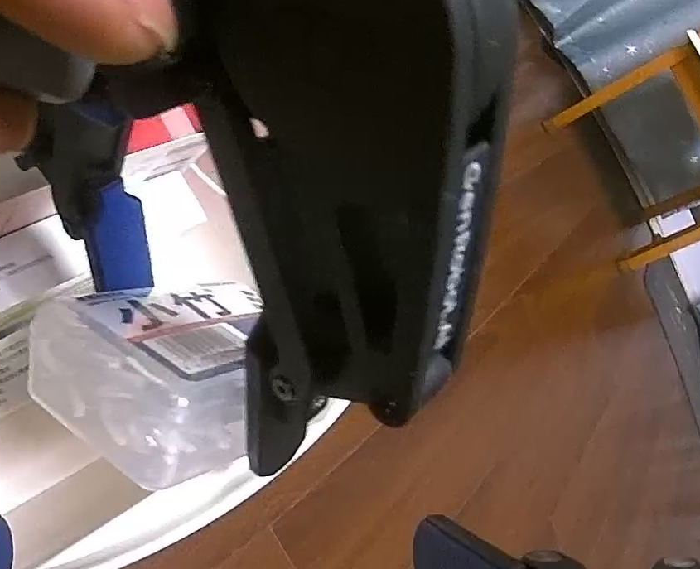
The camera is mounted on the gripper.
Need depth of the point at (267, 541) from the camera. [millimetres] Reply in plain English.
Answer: 499 mm or so.
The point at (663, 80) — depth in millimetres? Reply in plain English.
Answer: It's roughly 1520 mm from the lens.
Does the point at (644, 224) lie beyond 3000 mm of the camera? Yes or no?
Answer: No
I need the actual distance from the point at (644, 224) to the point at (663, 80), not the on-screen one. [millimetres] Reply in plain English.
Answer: ~414 mm
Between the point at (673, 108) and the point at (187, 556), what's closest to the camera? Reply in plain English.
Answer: That would be the point at (187, 556).
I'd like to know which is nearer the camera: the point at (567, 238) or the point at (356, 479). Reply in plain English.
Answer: The point at (356, 479), by the look of it.
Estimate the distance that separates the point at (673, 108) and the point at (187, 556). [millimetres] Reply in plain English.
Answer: ~1687 mm
